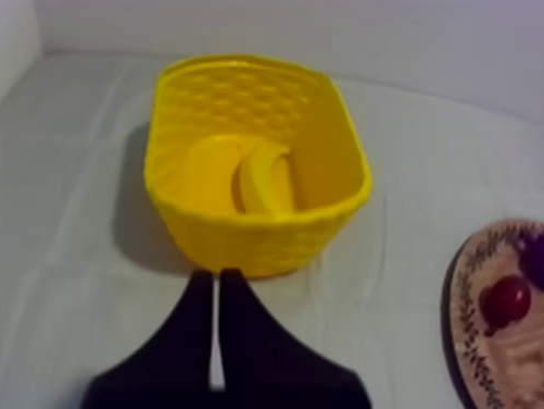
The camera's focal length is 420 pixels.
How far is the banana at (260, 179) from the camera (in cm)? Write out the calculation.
Actual span: about 5.9 cm
Edge pixels: (240, 181), (289, 177)
Span in pixels = sqrt((289 - 240)^2 + (181 - 177)^2) = 49 px
Depth = focal length * actual span / span in pixels = 420 * 5.9 / 49 = 50.6 cm
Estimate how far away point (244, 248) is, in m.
0.35
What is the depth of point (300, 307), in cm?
39.4
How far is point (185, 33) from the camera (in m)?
0.64
